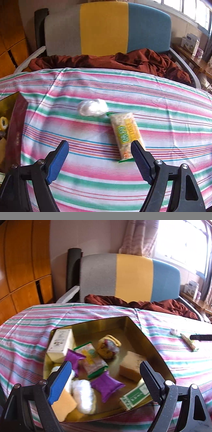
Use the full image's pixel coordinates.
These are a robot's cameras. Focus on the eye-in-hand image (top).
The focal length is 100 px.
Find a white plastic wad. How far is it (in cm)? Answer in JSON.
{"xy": [93, 107], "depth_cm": 19.5}
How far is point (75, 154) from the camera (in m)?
0.181
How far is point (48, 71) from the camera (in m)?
0.350
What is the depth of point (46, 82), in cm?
30.8
